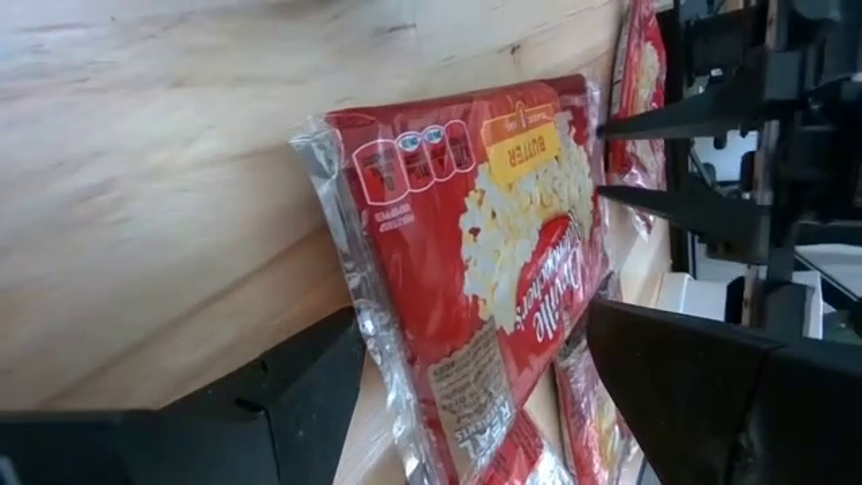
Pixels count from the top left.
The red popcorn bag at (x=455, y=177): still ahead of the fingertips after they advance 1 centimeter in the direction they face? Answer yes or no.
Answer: yes
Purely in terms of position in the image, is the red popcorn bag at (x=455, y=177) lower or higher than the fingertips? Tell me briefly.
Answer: The red popcorn bag at (x=455, y=177) is higher in the image.
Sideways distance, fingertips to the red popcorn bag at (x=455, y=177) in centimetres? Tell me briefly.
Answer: Roughly 0.4 centimeters left.
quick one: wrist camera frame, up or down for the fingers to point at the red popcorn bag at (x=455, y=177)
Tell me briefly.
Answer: Direction: up.
